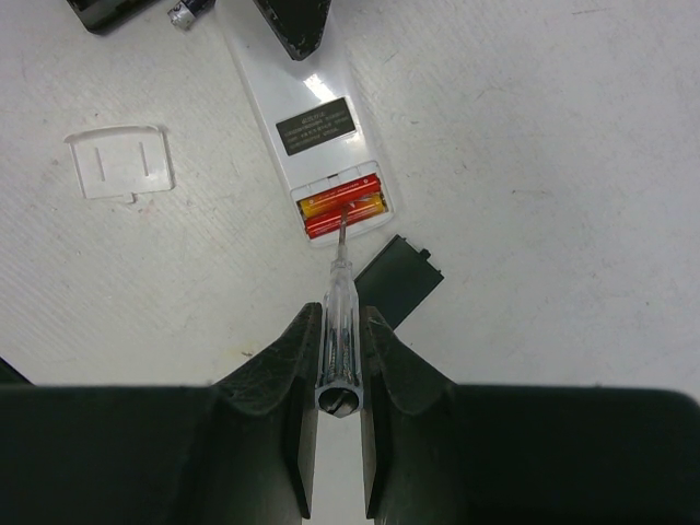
I want the one farther from the camera, pixel column 643, row 439 or pixel column 607, row 32. Reply in plain English. Answer: That's pixel column 607, row 32.
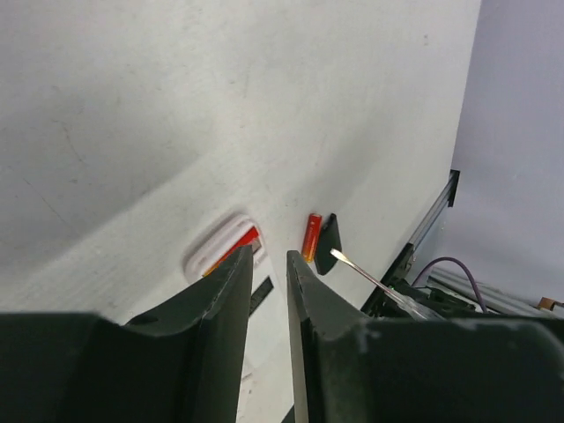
I want the one farther from the camera, pixel column 255, row 218 or pixel column 502, row 256. Reply in plain English. Answer: That's pixel column 502, row 256.
